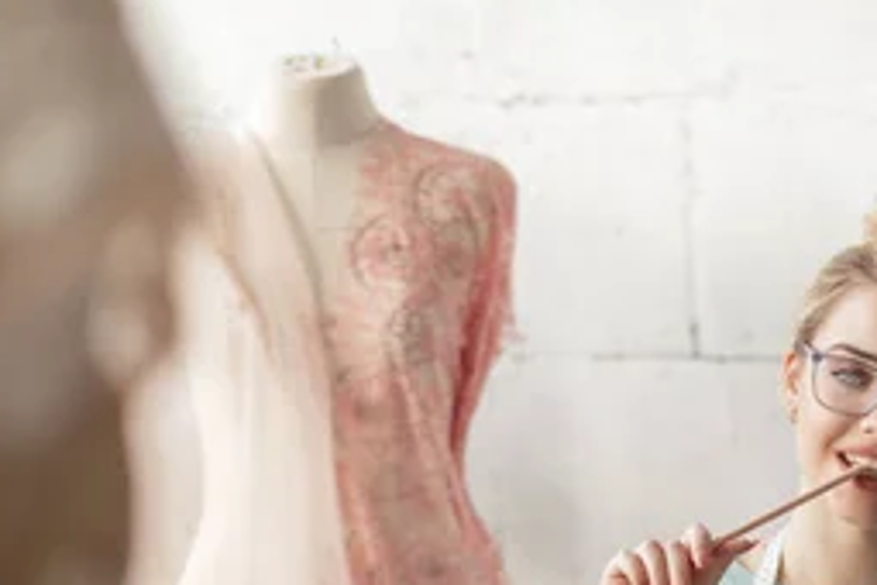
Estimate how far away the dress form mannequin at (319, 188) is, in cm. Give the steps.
Endpoints: (304, 54), (328, 298)
Physical span: about 26.8 cm
Span in the image = sqrt((328 - 304)^2 + (298 - 54)^2) = 245 px
Focal length: about 2300 px
Distance = focal length * physical span / span in the image = 2300 * 26.8 / 245 = 251.6 cm
